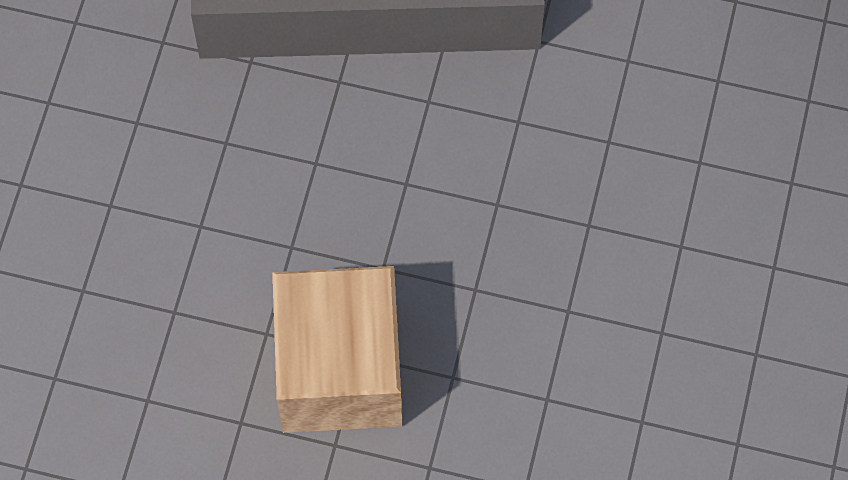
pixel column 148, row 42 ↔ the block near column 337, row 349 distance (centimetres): 12.7
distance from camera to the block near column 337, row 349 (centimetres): 64.0
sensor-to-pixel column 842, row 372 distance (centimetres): 67.1
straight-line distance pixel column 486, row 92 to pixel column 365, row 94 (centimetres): 3.6
